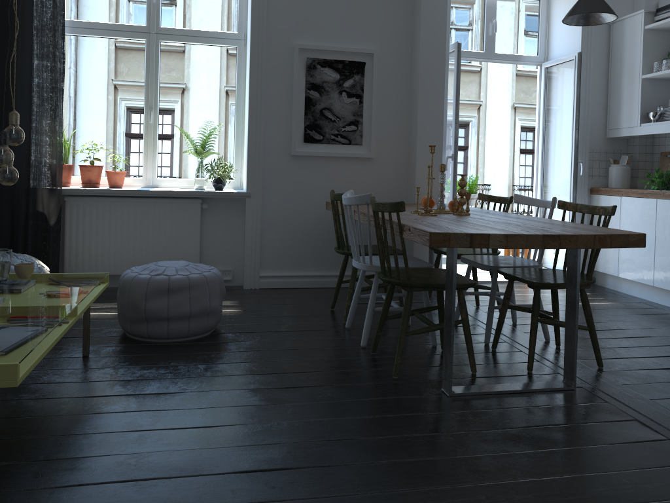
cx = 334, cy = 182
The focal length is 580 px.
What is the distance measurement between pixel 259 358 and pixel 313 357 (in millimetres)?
274

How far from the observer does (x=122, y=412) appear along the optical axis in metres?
2.23

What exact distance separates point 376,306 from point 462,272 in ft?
5.41

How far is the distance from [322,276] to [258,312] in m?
0.98

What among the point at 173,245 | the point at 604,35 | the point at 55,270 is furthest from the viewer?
the point at 604,35

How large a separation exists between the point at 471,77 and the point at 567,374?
11925 millimetres

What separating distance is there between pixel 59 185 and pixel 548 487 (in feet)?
12.1

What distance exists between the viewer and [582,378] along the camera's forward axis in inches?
108

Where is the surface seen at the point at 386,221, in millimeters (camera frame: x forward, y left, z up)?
(2923, -261, -197)

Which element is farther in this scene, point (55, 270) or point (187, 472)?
point (55, 270)

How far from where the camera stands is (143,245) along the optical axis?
4.44 metres

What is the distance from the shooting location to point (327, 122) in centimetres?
470

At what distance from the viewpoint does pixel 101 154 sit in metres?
4.80

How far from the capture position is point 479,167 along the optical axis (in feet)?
45.7

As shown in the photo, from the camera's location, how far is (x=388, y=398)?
243cm

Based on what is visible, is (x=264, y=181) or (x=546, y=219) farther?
(x=264, y=181)

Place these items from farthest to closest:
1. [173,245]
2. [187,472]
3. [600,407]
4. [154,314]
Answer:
[173,245], [154,314], [600,407], [187,472]

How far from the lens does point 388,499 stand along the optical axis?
168 cm

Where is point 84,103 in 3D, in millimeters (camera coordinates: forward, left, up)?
(4767, 2071, 652)

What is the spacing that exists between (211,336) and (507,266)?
173 centimetres

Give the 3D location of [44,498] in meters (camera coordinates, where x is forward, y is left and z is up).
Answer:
(1.63, 0.82, -0.89)

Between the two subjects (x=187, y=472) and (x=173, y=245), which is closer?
(x=187, y=472)

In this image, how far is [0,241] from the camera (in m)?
4.10
